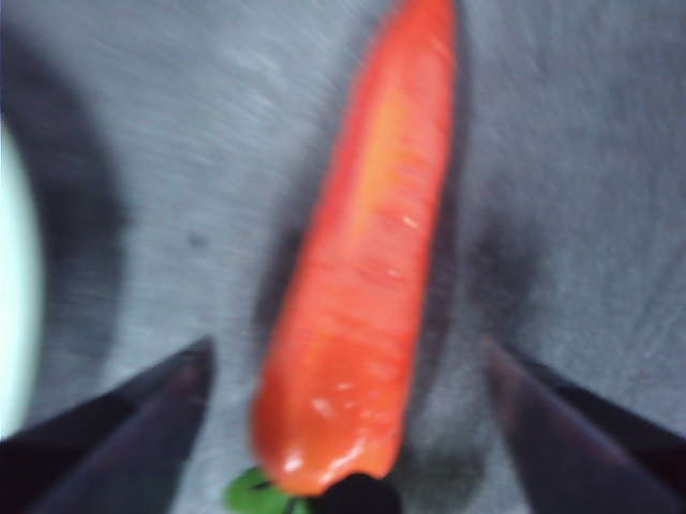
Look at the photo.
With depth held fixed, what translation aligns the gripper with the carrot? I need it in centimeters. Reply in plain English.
Go 0.2 cm to the right and 2.5 cm up.
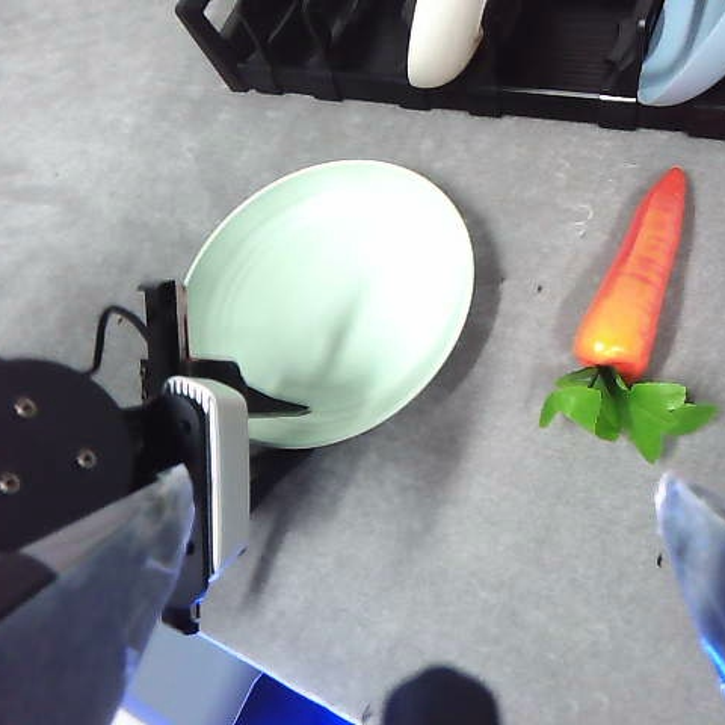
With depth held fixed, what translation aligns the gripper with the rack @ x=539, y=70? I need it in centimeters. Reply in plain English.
Go 7.5 cm to the right and 8.8 cm up.
